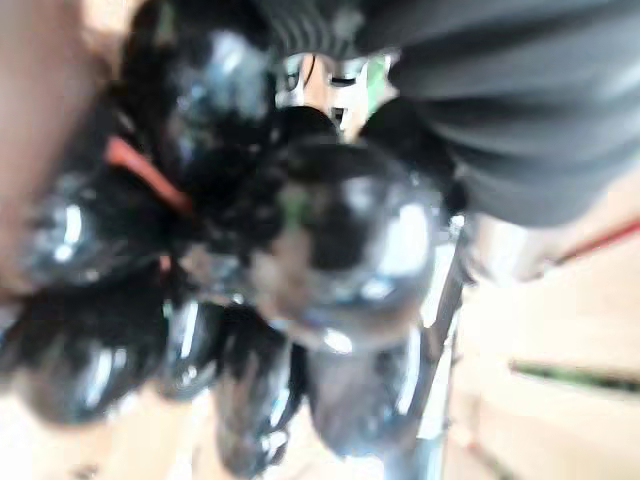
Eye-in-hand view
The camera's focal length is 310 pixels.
- Do you think the surface at (84, 389) or the surface at (490, 244) is closer to the camera?
(a) the surface at (490, 244) (b) the surface at (84, 389)
- b
- What depth does the camera see the surface at (65, 43) at?
(a) 13.9 cm (b) 2.3 cm (c) 7.7 cm (d) 4.2 cm
- d
- How much farther than the surface at (536, 173) is the surface at (34, 450) from the camera?
(a) 22.4 cm (b) 6.3 cm (c) 14.7 cm (d) 9.7 cm
- b
- Tell me the distance between the surface at (84, 389) and the surface at (490, 244).
(a) 12.0 cm (b) 23.3 cm (c) 45.2 cm (d) 87.5 cm
- a
- From where this photo was taken, how far away is the surface at (200, 207)?
(a) 2.8 cm (b) 11.8 cm (c) 5.8 cm
- c
- dist the surface at (536, 173) to the surface at (200, 207)?
(a) 7.1 cm (b) 5.0 cm (c) 14.4 cm (d) 10.1 cm
- a
- Could you estimate how far the surface at (552, 174) is from the camera?
(a) 1.2 cm (b) 6.9 cm (c) 3.8 cm (d) 2.1 cm
- b
- Straight-line distance, the surface at (65, 43) to the surface at (34, 450)?
(a) 17.0 cm (b) 5.9 cm (c) 10.0 cm
- a
